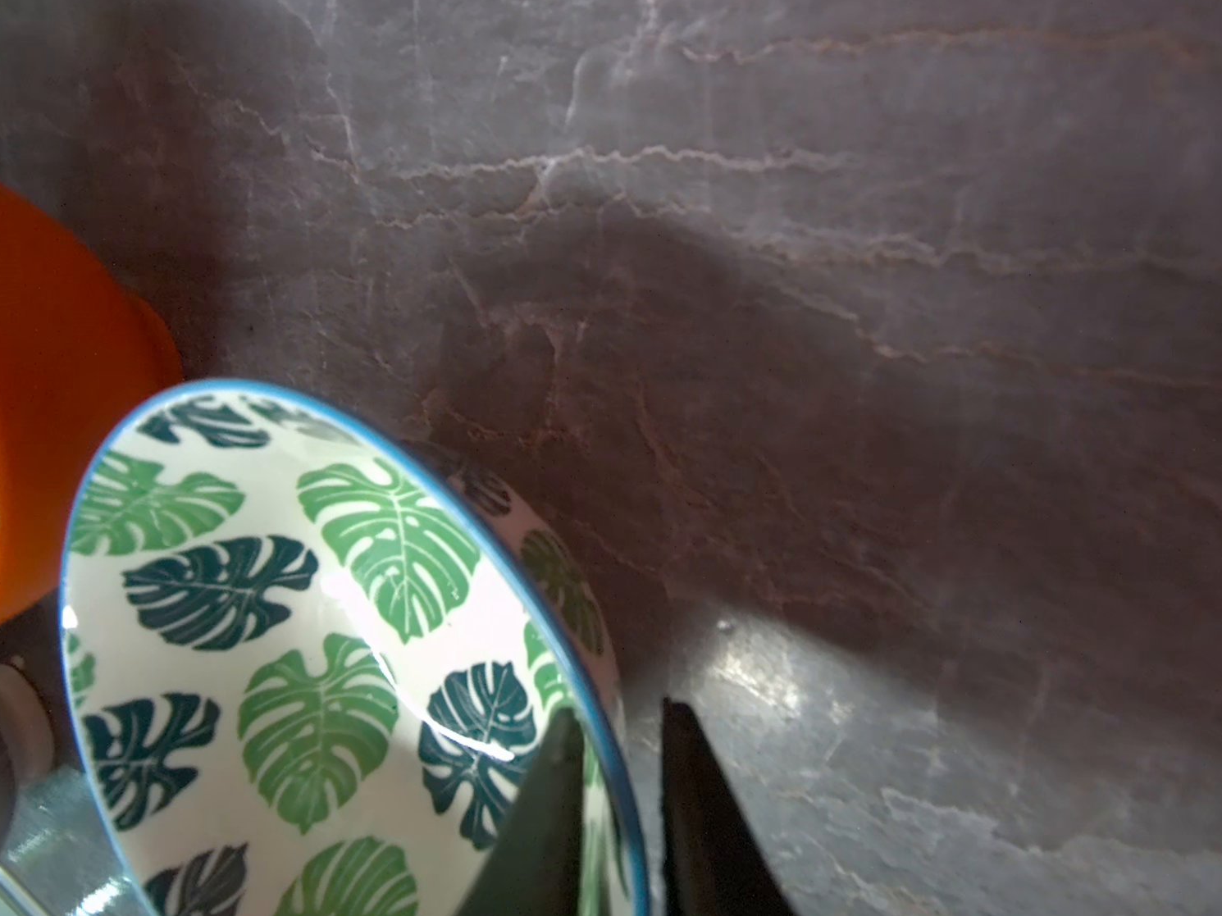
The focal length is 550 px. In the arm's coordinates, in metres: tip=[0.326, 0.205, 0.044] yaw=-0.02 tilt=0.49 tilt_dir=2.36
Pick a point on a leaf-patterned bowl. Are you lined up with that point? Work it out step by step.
Leaf-patterned bowl: pixel (326, 658)
Spot straight below the gripper: (667, 648)
Gap right in the picture ≈ -0.085 m
Gap up in the picture ≈ -0.011 m
Picture right, in the arm's axes = (cos(yaw), sin(yaw)) = (cos(-0.02), sin(-0.02)) = (1.000, -0.020)
Picture up, in the arm's axes = (-sin(yaw), cos(yaw)) = (0.020, 1.000)
Move = gap right · picture right + gap up · picture up = -0.085 · (1.000, -0.020) + (-0.011) · (0.020, 1.000) = (-0.085, -0.009) m
New position = tip + move = (0.326, 0.205) + (-0.085, -0.009) = (0.241, 0.196) m
Length of the move = √((-0.085)² + (-0.009)²) = 0.085 m
Lined up (within 0.02 m)? 0.085 ≥ 0.02, so no
